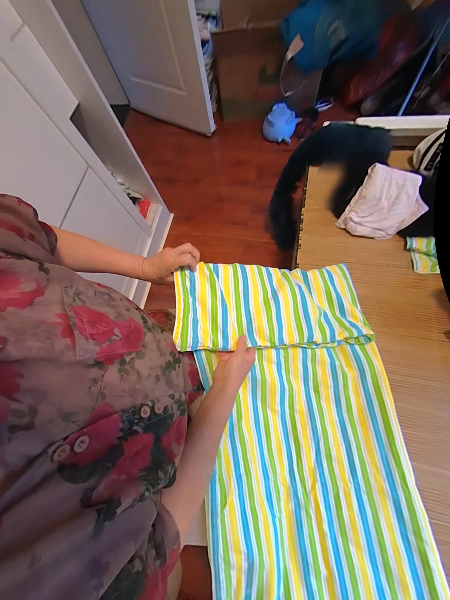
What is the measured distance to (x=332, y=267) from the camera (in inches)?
23.06

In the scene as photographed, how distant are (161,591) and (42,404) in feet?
0.795

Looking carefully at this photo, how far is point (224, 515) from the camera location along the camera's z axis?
0.399 meters

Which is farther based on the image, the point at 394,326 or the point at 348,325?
the point at 394,326

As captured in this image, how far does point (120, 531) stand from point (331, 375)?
1.636ft

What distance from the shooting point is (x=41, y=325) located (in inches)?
7.14

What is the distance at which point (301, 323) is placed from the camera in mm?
476

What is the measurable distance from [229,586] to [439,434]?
56.8cm

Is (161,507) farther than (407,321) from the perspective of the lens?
No

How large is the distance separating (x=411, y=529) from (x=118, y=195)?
52.95 inches

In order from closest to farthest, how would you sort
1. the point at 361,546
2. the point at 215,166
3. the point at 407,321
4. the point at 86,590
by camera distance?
the point at 86,590 → the point at 361,546 → the point at 407,321 → the point at 215,166

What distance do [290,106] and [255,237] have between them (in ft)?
2.903

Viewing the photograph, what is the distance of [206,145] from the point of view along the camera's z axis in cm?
140.2

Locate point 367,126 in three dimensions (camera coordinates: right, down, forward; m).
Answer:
(0.461, -0.560, 0.653)

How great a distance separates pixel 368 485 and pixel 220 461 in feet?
1.098

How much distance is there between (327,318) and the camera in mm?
507

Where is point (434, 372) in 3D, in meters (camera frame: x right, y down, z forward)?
(0.535, 0.184, 0.517)

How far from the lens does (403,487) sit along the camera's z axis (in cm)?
43.9

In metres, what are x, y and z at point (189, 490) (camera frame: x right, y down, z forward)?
(-0.053, 0.281, 0.298)

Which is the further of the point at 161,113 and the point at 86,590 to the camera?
the point at 161,113

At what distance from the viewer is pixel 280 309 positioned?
1.572 ft

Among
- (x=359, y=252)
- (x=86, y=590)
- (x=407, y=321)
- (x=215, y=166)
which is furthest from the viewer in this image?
(x=215, y=166)

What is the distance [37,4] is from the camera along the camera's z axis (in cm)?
58.0
